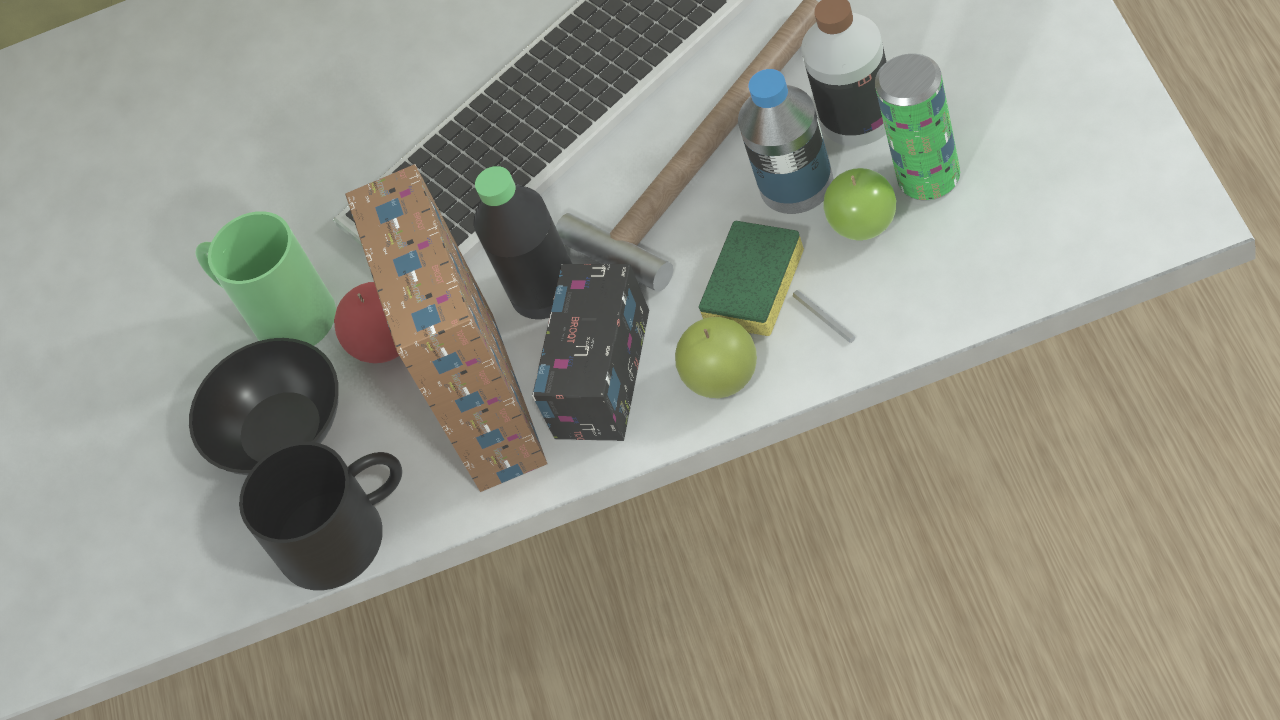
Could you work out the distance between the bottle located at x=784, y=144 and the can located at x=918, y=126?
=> 0.11 m
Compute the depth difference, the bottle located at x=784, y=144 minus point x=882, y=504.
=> -0.79 m
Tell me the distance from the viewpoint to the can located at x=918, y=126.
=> 1.80 m
